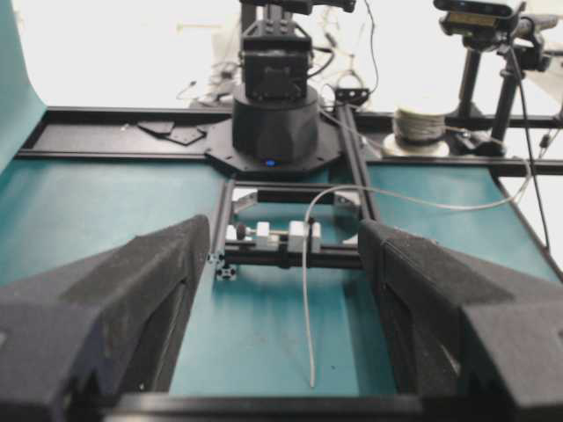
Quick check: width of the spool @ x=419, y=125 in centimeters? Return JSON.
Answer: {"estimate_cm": 7.8}
